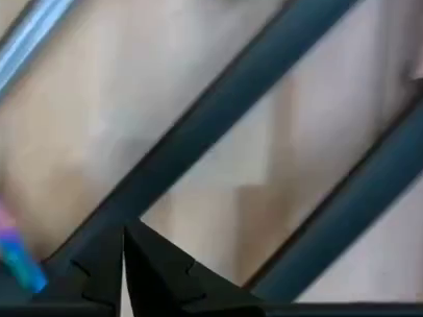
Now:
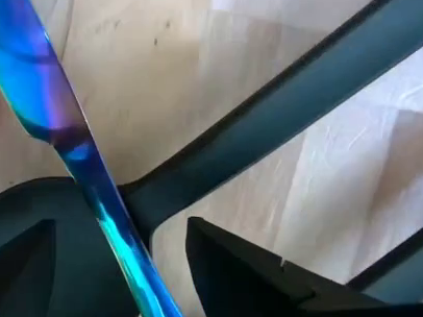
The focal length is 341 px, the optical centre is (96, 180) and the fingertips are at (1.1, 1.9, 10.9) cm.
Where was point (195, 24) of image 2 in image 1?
[81, 153]
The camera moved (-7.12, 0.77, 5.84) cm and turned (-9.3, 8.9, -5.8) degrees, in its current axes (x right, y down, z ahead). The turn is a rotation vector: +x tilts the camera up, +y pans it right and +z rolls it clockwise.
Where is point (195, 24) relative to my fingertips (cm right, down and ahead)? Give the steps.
Match in image 1: (81, 153)
Lens distortion: small
Without the rotation = (81, 153) rotated by (9.3, -8.9, 5.8) degrees = (32, 91)
Shift in x = 32 − 195 = -163 px
Pixels from centre = 32 − 96 = -64 px
Depth = (focal length × move right − pixels from centre × move ahead) ÷ shift = (341 × (-7.12) − (-64) × 5.84) ÷ (-163) = (-2427.92 − (-373.76)) ÷ (-163) = -2054.16 ÷ (-163) = 12.6 cm
Right of the camera = (x − centre x) × depth ÷ focal length = (195 − 96) × 12.6 ÷ 341 = 3.7 cm
Down from the camera = (y − centre y) × depth ÷ focal length = (24 − 180) × 12.6 ÷ 341 = -5.8 cm
Offset = (right, down, depth) − fingertips = (3.7, -5.8, 12.6) − (1.1, 1.9, 10.9) = (2.6, -7.7, 1.7) cm
Is that point where the fingertips would close? no
